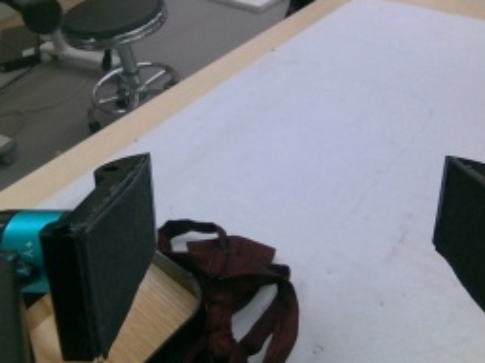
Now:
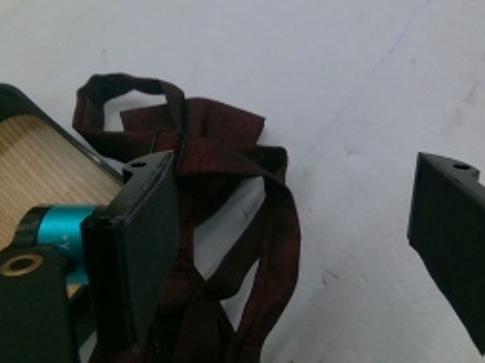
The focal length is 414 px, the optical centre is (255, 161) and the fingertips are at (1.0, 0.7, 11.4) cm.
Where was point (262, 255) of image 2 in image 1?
[275, 326]
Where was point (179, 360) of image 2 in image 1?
out of view
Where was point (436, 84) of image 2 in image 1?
[381, 231]
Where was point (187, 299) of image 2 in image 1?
[229, 351]
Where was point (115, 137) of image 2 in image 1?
[186, 255]
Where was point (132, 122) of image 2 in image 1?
[195, 247]
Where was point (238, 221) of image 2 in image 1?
[259, 312]
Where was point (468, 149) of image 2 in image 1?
[402, 270]
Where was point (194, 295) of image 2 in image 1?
[234, 349]
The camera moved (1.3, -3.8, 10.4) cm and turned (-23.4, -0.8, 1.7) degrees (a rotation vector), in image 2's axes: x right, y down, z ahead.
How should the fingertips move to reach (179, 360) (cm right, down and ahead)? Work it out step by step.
Match in image 1: out of view, so can't triangulate
Depth by eye ≈ 11.1 cm
Right of the camera = (x - centre x) × depth / focal length = (179 - 255) × 11.1 / 414 = -2.0 cm
Down from the camera = (y - centre y) × depth / focal length = (360 - 161) × 11.1 / 414 = 5.3 cm
Offset = (right, down, depth) - fingertips = (-2.0, 5.3, 11.1) - (1.0, 0.7, 11.4) = (-3.0, 4.6, -0.3) cm
Is that point where the fingertips would close? no
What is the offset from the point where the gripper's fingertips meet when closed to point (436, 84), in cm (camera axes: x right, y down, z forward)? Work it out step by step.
Match in image 1: (381, 231)
Lens distortion: small
Without the rotation = (381, 231) rotated by (23.4, 0.8, -1.7) degrees = (389, 55)
Disparity in x = 389 - 436 = -47 px
Pixels from centre = 389 - 255 = 134 px
Depth = (focal length × move right - pixels from centre × move ahead) / disparity = (414 × 1.3 - 134 × 10.4) / (-47) = (538.2 - 1393.6) / (-47) = -855.4 / (-47) = 18.2 cm
Right of the camera = (x - centre x) × depth / focal length = (436 - 255) × 18.2 / 414 = 8.0 cm
Down from the camera = (y - centre y) × depth / focal length = (84 - 161) × 18.2 / 414 = -3.4 cm
Offset = (right, down, depth) - fingertips = (8.0, -3.4, 18.2) - (1.0, 0.7, 11.4) = (7.0, -4.1, 6.8) cm
Is that point where the fingertips would close? no
